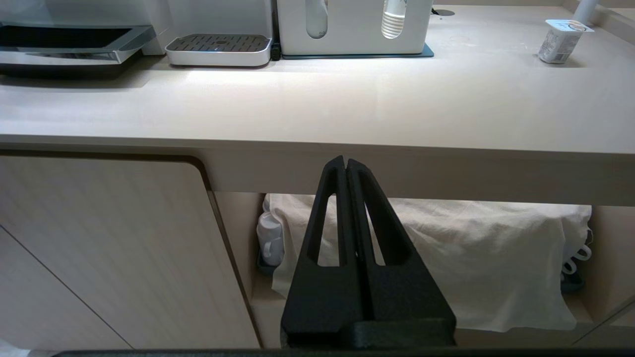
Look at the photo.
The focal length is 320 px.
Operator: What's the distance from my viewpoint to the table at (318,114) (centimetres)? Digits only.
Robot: 46.5
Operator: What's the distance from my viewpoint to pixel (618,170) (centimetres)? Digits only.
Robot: 41.7
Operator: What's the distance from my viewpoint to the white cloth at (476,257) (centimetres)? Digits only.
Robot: 71.9
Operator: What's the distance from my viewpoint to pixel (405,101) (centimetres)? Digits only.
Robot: 49.2
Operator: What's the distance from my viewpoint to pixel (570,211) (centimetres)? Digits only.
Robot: 69.2
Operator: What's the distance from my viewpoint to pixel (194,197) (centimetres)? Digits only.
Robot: 48.8
